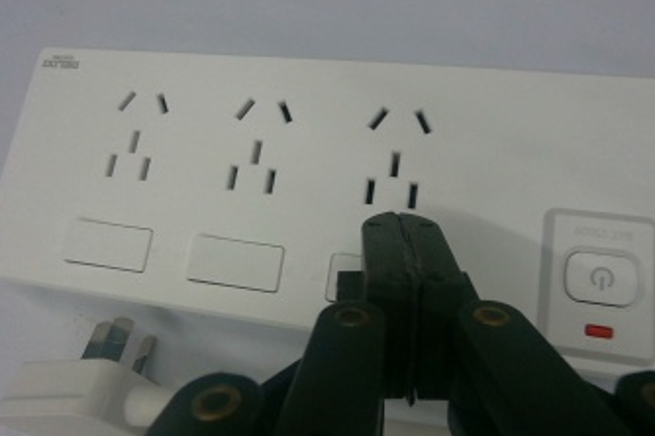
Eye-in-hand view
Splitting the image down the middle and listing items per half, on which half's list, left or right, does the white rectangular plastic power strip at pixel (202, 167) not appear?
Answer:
right
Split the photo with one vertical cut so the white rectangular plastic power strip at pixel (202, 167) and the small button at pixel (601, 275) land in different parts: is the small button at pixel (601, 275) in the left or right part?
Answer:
right
